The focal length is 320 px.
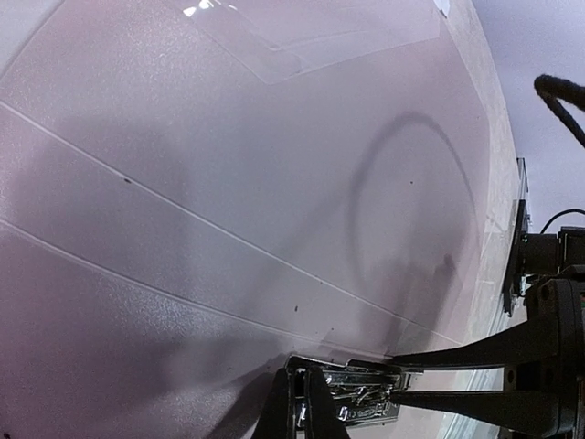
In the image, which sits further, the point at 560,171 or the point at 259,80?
the point at 560,171

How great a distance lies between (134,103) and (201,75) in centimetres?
1.9

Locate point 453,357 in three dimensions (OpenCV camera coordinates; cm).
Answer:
(7.0, 6.0, 12.0)

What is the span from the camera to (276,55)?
0.090m

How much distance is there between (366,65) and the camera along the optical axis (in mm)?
122

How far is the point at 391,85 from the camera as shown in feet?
0.448

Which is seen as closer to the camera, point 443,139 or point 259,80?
point 259,80

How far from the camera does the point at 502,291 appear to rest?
34.8cm

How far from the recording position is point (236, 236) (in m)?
0.083

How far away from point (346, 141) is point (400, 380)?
11.8cm

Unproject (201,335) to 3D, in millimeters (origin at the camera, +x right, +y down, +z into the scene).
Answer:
(-23, 29, 76)

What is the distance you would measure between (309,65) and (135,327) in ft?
0.306

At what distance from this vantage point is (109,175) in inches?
2.37

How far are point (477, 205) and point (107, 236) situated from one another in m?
0.265

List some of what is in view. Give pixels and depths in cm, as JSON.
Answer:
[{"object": "shiny metal clip", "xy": [352, 398], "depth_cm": 11.8}]

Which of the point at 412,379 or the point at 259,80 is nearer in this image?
the point at 259,80

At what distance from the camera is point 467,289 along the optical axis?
22.7 centimetres

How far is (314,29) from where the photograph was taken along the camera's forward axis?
10.1 centimetres
